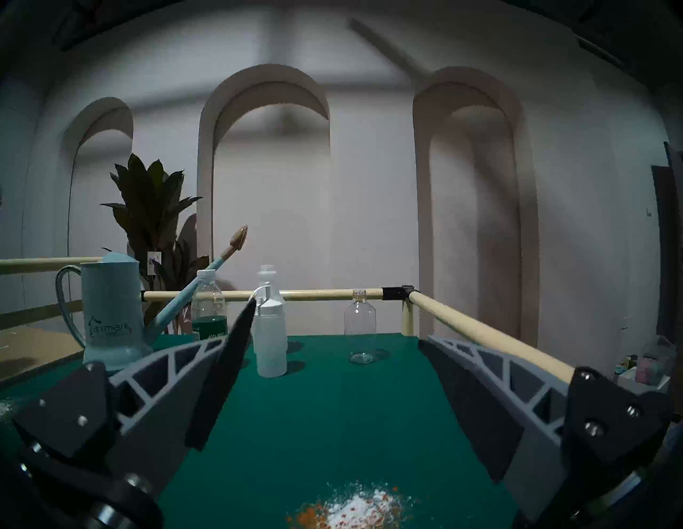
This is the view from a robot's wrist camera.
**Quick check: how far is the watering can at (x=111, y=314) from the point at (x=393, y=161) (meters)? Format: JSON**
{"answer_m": 1.470}

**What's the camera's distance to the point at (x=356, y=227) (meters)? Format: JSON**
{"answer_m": 1.486}

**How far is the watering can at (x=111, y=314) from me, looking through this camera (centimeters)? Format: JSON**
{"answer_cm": 40.7}

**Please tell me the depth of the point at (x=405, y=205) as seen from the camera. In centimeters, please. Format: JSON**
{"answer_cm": 148.5}

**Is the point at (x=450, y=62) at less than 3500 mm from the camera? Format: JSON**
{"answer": true}

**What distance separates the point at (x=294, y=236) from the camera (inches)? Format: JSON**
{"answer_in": 65.8}

